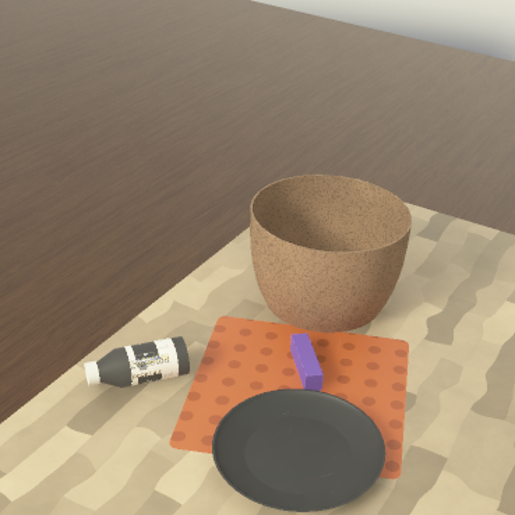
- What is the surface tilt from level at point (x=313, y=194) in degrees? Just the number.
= 88
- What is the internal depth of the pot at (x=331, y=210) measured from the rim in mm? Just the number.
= 146
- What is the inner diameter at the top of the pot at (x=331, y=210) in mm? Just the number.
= 231
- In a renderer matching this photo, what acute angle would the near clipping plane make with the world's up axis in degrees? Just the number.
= 32
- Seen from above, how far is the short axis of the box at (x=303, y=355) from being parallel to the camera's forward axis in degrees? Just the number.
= 80
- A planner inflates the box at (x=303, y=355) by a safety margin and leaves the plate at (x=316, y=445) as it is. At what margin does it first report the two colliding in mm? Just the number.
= 12
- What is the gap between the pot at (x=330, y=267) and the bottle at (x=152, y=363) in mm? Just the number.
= 155
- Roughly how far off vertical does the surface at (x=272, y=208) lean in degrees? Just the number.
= 2
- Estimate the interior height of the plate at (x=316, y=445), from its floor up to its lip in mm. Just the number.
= 14
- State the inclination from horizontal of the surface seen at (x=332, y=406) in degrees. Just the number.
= 22
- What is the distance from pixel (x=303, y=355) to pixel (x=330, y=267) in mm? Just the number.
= 125
